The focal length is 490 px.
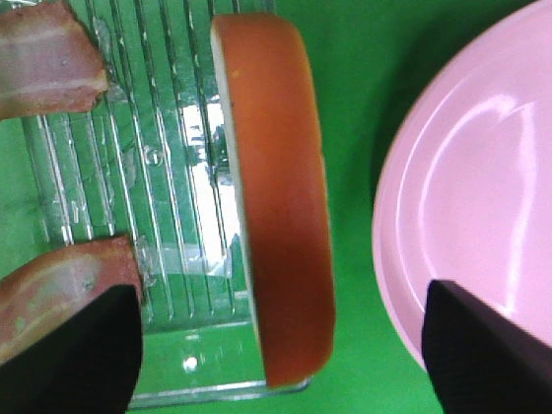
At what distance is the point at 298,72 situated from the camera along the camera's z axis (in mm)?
106

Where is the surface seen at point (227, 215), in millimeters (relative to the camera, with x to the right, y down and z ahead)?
(-24, 4, 244)

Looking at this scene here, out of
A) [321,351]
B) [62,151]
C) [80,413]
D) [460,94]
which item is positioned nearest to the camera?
[80,413]

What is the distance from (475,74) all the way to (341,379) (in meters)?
0.17

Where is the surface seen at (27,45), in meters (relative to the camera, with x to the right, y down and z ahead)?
(-0.111, -0.072, 0.218)

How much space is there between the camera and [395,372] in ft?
0.87

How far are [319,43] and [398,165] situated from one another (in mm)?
67

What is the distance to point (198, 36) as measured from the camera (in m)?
0.22

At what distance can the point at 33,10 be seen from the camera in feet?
0.71

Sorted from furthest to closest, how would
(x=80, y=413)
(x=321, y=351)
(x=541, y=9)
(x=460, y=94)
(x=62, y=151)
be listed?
(x=62, y=151) → (x=460, y=94) → (x=541, y=9) → (x=321, y=351) → (x=80, y=413)

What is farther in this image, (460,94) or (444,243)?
(444,243)

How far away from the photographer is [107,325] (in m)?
0.10

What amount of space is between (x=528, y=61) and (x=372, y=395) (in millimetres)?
186

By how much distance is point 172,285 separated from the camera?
0.829 ft

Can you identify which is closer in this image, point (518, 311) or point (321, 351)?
point (321, 351)

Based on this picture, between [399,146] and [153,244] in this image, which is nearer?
[399,146]

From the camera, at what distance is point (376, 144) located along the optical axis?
0.23 m

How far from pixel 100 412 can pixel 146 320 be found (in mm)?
165

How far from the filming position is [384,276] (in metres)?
0.22

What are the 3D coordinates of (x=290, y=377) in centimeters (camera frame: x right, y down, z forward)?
(0.3, 4.1, 11.9)

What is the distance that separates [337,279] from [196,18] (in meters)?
0.14

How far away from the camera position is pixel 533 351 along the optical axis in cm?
8.5

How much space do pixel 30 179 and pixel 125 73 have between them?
0.07m
